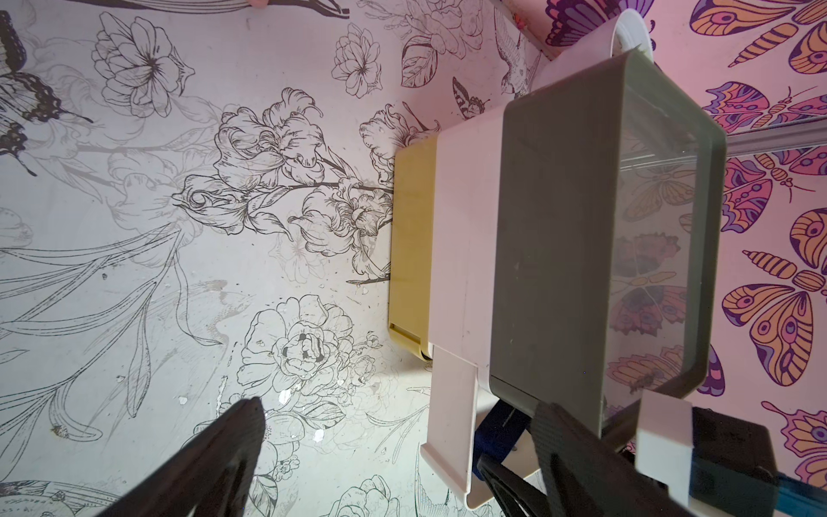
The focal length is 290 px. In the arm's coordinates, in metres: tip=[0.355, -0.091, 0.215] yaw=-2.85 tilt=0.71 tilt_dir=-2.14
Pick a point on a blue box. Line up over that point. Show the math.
Blue box: pixel (497, 429)
Spot straight below the gripper: (279, 306)
Error right in the picture ≈ 0.138 m
Error up in the picture ≈ -0.086 m
Picture right, in the arm's axes = (cos(yaw), sin(yaw)) = (cos(-2.85), sin(-2.85)) = (-0.958, -0.287)
Picture up, in the arm's axes = (-sin(yaw), cos(yaw)) = (0.287, -0.958)
Move = error right × picture right + error up × picture up = 0.138 × (-0.958, -0.287) + (-0.086) × (0.287, -0.958) = (-0.157, 0.043) m
Goal = tip + move = (0.355, -0.091) + (-0.157, 0.043) = (0.198, -0.048) m
Distance to move = √((-0.157)² + 0.043²) = 0.163 m
Already lined up (within 0.02 m)? 0.163 ≥ 0.02, so no
